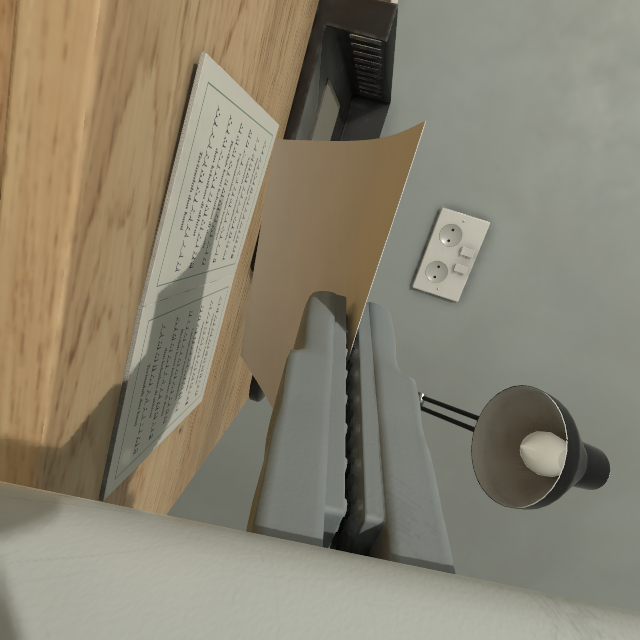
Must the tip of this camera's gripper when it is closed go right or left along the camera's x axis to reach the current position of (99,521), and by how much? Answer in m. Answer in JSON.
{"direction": "left", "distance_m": 0.029}

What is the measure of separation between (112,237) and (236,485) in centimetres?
85.7

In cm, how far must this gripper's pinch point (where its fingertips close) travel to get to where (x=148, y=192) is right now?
11.5

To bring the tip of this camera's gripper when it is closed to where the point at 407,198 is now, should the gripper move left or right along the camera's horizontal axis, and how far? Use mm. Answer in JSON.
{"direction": "right", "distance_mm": 143}

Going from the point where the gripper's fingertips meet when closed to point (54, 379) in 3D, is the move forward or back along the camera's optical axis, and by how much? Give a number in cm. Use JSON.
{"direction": "forward", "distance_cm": 3.2}

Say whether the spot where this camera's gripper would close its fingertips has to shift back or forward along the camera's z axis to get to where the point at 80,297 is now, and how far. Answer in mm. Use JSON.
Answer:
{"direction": "forward", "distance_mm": 31}

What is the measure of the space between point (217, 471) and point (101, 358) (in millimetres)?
801

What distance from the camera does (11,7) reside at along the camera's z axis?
7.06 inches

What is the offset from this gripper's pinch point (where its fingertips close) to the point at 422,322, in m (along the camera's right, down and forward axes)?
(0.181, 0.012, 0.648)

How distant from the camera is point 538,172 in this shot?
706mm

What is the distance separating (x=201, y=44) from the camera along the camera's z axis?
0.20 m

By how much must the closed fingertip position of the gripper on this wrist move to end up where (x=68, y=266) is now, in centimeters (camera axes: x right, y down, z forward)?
(-10.3, -1.3, 1.8)

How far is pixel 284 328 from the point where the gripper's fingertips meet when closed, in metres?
0.06

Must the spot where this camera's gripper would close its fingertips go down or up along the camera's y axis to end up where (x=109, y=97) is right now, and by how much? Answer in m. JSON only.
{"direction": "up", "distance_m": 0.073}

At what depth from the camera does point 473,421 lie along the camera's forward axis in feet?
2.72

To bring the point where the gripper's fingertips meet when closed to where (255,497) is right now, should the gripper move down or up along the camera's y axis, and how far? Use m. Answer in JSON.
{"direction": "down", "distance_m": 0.038}

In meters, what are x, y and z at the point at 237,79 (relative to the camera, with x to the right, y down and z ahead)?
(-0.049, -0.142, 0.255)

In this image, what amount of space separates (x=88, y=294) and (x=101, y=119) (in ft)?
0.23

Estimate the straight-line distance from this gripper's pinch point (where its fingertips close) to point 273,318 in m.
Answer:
0.08

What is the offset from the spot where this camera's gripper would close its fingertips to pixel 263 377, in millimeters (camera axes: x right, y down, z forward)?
(-37, 37, 80)
